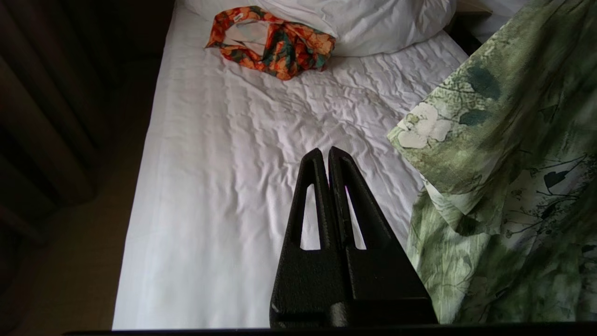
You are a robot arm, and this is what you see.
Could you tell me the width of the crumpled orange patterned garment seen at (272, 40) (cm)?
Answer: about 18.9 cm
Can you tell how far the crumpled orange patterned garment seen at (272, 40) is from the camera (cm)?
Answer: about 97.9 cm
